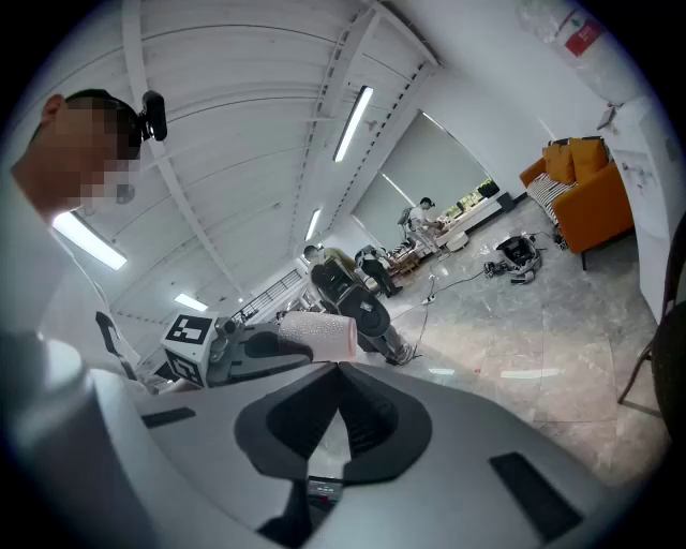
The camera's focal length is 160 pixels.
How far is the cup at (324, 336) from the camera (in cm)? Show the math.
Real span ≈ 10.7 cm
Endpoints: (276, 333), (356, 339)
Apparent span = √((356 − 276)² + (339 − 333)²) = 80 px
Depth = focal length × real span ÷ apparent span = 160 × 10.7 ÷ 80 = 21.4 cm
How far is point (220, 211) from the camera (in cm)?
189.1
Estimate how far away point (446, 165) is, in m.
2.451
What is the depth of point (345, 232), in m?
5.201
